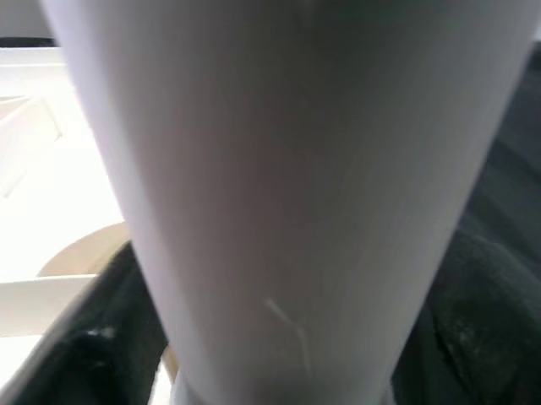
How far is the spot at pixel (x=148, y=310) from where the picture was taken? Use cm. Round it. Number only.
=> 6
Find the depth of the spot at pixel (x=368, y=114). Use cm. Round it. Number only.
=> 4
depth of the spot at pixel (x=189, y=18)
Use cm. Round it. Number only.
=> 3
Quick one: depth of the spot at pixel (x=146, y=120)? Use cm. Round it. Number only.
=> 4
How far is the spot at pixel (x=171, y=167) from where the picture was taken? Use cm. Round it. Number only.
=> 4
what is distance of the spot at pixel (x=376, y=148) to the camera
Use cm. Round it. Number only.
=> 4
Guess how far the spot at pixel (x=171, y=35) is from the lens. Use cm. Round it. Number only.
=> 4
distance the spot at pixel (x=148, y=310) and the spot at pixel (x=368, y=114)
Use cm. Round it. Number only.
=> 5
